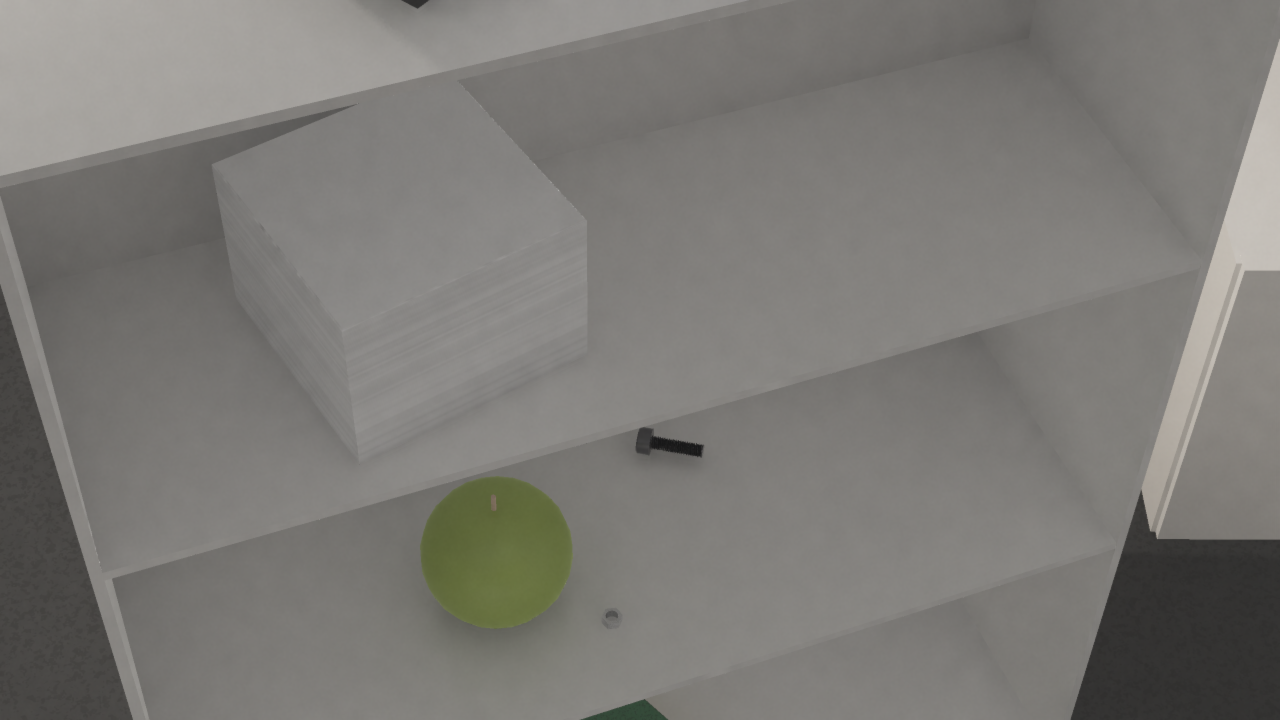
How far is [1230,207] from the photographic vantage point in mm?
1272

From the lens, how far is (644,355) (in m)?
0.940

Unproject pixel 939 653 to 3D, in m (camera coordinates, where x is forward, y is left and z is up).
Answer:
(1.360, -0.192, -0.188)

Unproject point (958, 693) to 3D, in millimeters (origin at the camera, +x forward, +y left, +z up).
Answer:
(1340, -201, -211)

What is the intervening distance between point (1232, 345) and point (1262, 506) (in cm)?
16.8

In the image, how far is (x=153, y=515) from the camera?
0.877 m

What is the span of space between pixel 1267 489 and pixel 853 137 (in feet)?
1.661

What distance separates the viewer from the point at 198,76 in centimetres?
73.0

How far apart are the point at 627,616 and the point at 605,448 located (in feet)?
0.375

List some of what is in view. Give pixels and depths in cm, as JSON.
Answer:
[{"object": "bolt", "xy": [665, 444], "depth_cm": 117.6}]

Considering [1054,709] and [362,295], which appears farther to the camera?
[1054,709]

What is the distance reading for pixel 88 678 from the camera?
1344 mm

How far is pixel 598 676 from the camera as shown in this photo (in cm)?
108.6

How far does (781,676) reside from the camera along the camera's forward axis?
134.6cm

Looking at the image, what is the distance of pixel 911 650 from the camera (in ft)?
4.465

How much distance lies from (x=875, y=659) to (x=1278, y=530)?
11.68 inches

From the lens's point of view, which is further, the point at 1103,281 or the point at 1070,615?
the point at 1070,615

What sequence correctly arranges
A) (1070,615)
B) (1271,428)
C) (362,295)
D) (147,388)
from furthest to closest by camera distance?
(1271,428) > (1070,615) > (147,388) > (362,295)
